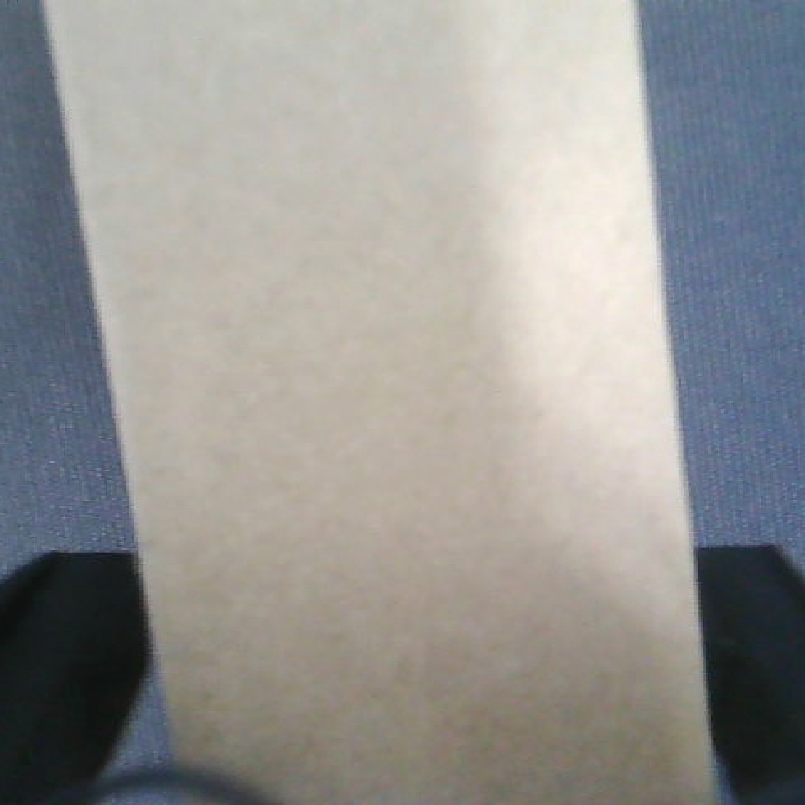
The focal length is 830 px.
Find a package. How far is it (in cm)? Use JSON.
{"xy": [388, 368], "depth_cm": 7.4}
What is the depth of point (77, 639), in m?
0.081
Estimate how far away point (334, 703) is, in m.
0.074
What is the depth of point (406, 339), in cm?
7.3
